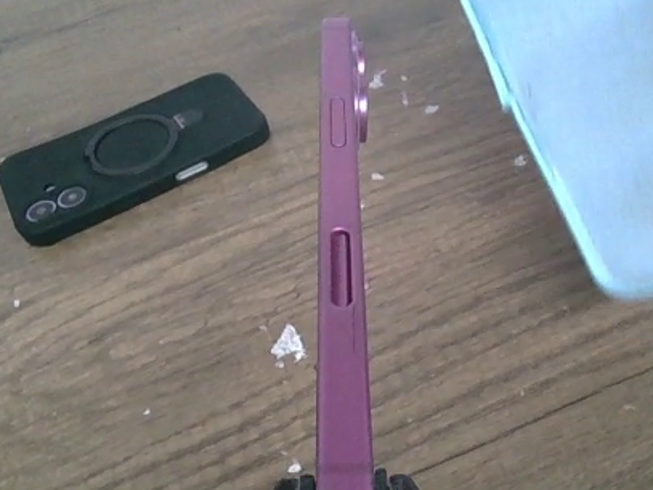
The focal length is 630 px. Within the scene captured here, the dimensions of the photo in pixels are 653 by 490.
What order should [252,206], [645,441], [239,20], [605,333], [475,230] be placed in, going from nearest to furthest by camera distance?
1. [645,441]
2. [605,333]
3. [475,230]
4. [252,206]
5. [239,20]

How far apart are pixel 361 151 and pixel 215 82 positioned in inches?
4.36

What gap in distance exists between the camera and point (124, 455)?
0.838ft

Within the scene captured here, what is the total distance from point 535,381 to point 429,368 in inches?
1.71

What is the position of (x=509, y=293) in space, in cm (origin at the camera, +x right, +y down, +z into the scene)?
(8.3, 2.2, 28.2)

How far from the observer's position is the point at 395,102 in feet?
1.26

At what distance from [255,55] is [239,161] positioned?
0.11 m

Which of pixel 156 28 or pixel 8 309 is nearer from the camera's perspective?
pixel 8 309

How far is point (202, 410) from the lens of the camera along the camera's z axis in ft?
0.87

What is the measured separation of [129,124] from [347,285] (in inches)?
12.59

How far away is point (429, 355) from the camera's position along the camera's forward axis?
267 millimetres

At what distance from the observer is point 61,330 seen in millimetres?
304

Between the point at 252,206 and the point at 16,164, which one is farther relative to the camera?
the point at 16,164

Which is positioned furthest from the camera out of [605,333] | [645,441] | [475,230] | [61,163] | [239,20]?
[239,20]

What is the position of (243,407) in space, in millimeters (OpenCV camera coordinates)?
(-35, 69, 263)

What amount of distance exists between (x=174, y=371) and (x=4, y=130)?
9.51 inches

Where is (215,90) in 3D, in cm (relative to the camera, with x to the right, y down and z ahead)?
(-6.8, -9.5, 39.8)

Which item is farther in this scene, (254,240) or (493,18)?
(254,240)

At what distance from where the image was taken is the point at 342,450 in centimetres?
8.3

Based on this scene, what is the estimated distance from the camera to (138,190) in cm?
35.0

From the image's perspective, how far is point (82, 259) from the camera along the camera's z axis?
1.094 feet

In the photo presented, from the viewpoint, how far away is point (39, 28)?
0.51m

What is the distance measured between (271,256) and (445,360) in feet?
0.34
